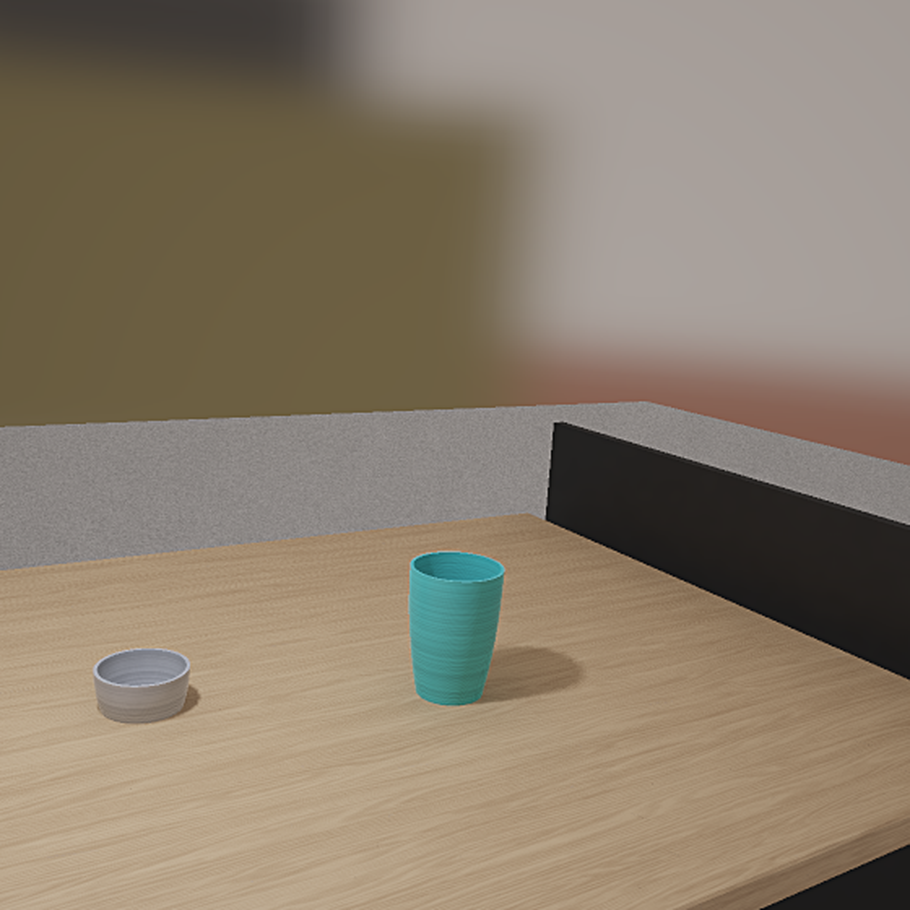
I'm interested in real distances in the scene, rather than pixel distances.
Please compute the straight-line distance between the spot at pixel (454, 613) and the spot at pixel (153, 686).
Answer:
Approx. 267mm
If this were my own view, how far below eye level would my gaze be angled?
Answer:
Approx. 12 deg
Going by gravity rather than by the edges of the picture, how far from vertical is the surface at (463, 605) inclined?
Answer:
Approx. 2 deg
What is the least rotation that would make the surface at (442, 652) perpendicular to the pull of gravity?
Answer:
Approx. 84 deg
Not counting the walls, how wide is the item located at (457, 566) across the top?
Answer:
Approx. 83mm
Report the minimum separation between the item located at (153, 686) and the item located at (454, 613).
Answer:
Approx. 202mm
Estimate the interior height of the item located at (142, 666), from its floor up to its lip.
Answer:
Approx. 34mm
